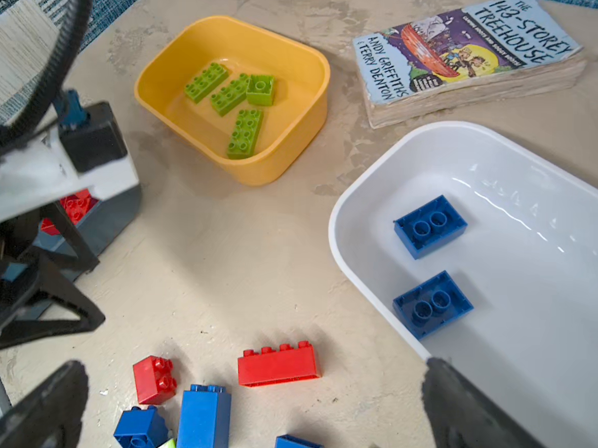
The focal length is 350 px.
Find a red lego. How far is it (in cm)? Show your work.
Pixel: (279, 366)
Endpoints: (238, 370), (315, 358)
Span in the image = sqrt((315 - 238)^2 + (370 - 358)^2) = 78 px
Physical span ≈ 6.6 cm
Distance from the camera = focal length * physical span / span in the image = 350 * 6.6 / 78 = 29.6 cm
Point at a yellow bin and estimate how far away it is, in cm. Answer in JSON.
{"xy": [228, 41], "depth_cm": 50.6}
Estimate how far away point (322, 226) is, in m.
0.36
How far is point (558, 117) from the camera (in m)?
0.34
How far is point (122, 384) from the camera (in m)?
0.34
